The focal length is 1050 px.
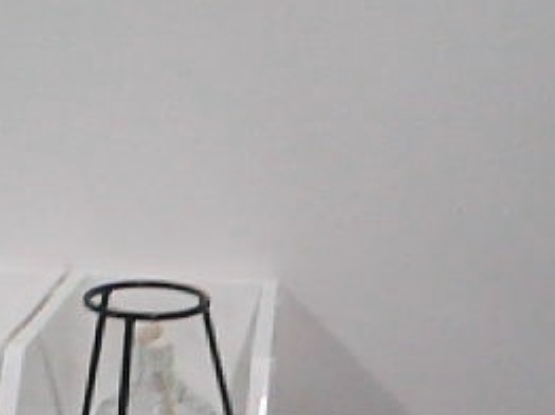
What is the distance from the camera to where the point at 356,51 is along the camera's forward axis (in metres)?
0.754

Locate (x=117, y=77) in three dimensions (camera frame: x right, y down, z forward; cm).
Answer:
(-11.4, -9.3, 76.0)

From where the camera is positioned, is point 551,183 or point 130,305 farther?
point 551,183

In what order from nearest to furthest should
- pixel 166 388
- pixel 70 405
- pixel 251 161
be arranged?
pixel 166 388 < pixel 70 405 < pixel 251 161

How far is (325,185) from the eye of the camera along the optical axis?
2.537 feet

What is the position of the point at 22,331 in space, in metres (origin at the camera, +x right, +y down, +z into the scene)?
(-0.156, 0.076, 0.636)

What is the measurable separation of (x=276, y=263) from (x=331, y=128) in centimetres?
10.9

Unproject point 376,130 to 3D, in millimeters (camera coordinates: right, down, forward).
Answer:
(71, -55, 765)

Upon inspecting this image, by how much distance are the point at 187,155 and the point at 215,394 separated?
179 millimetres

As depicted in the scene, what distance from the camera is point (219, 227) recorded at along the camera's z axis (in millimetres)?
781

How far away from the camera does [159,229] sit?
78.2 cm

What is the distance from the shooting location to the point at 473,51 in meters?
0.753

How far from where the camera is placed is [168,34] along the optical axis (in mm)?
753

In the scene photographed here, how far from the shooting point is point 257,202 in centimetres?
77.7

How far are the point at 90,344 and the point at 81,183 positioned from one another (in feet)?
0.392

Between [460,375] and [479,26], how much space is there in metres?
0.260

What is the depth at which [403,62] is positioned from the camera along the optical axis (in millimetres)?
755

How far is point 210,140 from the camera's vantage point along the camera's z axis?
2.519 ft

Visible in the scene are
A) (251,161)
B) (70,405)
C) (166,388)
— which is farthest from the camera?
(251,161)

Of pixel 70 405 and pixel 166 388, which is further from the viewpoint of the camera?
pixel 70 405

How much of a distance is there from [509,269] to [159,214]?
0.263m

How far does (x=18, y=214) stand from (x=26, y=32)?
0.434ft
